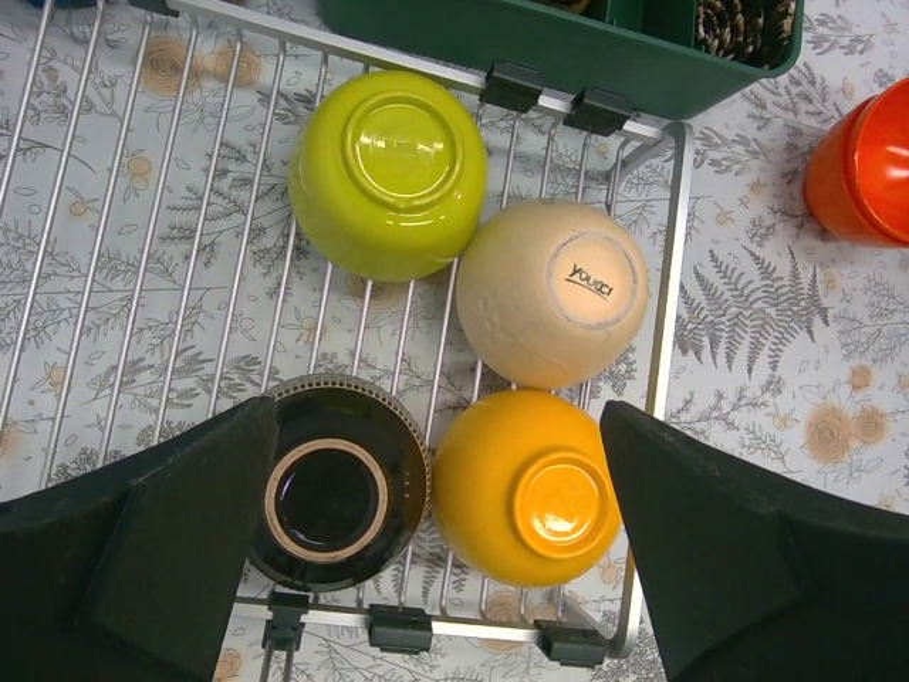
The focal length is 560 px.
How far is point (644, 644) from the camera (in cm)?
38.3
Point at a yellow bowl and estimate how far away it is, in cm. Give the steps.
Location: (387, 178)
Endpoints: (345, 268), (437, 83)
Apparent size = √((437 − 345)² + (268 − 83)²) = 207 px
Real size ≈ 10.5 cm
Distance = focal length × real size / apparent size = 560 × 10.5 / 207 = 28.4 cm
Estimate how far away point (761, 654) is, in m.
0.08
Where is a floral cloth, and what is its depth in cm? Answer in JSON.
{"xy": [790, 363], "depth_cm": 42.5}
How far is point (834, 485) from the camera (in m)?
0.43
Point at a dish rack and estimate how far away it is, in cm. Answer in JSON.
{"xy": [399, 614], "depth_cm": 27.3}
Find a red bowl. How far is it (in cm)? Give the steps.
Location: (878, 141)
Endpoints: (877, 97), (877, 228)
Apparent size = 228 − 97 = 131 px
Real size ≈ 8.5 cm
Distance = focal length × real size / apparent size = 560 × 8.5 / 131 = 36.3 cm
